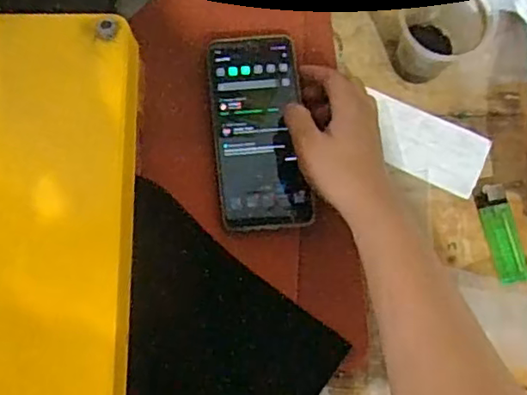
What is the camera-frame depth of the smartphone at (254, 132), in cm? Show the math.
Edge pixels: (248, 37), (269, 228)
Actual span across the view ≈ 16.0 cm
Span in pixels = sqrt((269 - 248)^2 + (228 - 37)^2) = 192 px
Focal length ≈ 600 px
Distance from the camera = focal length * actual span / span in pixels = 600 * 16.0 / 192 = 50.0 cm
